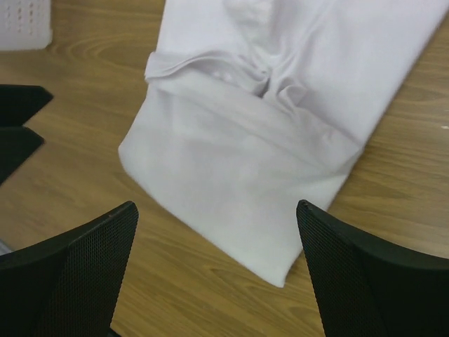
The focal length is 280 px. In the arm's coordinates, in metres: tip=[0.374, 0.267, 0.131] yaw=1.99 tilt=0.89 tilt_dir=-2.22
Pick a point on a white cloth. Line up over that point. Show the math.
White cloth: pixel (270, 94)
Spot straight below the gripper: (275, 181)
Gap right in the picture ≈ -0.004 m
Gap up in the picture ≈ 0.070 m
Picture right, in the arm's axes = (cos(yaw), sin(yaw)) = (cos(1.99), sin(1.99)) = (-0.407, 0.913)
Picture up, in the arm's axes = (-sin(yaw), cos(yaw)) = (-0.913, -0.407)
Move = gap right × picture right + gap up × picture up = -0.004 × (-0.407, 0.913) + 0.070 × (-0.913, -0.407) = (-0.062, -0.032) m
Goal = tip + move = (0.374, 0.267) + (-0.062, -0.032) = (0.312, 0.235) m
Distance to move = √((-0.062)² + (-0.032)²) = 0.070 m
Lined up before moving (within 0.02 m)? 0.070 ≥ 0.02, so no
